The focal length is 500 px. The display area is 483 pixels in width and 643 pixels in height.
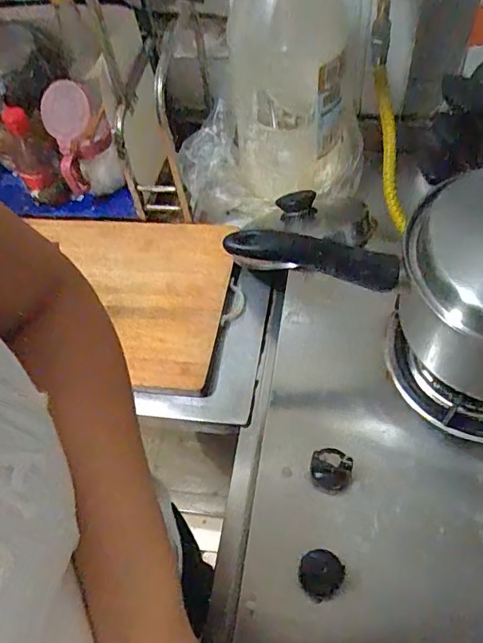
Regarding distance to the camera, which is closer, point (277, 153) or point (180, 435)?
point (180, 435)

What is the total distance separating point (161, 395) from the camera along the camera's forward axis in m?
0.64

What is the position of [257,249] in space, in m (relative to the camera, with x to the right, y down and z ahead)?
(0.014, -0.059, 0.425)

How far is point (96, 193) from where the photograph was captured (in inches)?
31.30

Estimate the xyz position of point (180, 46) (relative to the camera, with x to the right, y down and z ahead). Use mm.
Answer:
(-92, -426, 828)

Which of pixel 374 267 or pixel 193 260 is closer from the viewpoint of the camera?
pixel 374 267

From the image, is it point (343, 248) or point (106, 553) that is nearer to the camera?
point (106, 553)

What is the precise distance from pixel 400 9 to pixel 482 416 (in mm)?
552

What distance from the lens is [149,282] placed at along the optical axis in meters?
0.73

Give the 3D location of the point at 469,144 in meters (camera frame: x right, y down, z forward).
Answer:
(0.341, -0.261, 0.755)

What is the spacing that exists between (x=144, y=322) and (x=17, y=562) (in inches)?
19.36

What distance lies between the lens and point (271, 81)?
70.9cm

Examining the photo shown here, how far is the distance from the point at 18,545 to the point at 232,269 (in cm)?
54.2

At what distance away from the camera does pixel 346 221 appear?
2.237 ft

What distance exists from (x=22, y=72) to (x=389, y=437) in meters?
0.69

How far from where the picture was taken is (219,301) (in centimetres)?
66.5

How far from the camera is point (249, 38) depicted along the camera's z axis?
69.9 centimetres

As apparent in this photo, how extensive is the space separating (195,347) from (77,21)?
44.7 cm

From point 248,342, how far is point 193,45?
1.574 ft

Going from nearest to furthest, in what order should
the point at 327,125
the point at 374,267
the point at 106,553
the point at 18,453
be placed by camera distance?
1. the point at 18,453
2. the point at 106,553
3. the point at 374,267
4. the point at 327,125

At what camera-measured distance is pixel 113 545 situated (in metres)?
0.28

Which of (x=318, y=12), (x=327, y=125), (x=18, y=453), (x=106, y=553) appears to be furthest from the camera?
(x=327, y=125)

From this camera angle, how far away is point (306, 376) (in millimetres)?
644
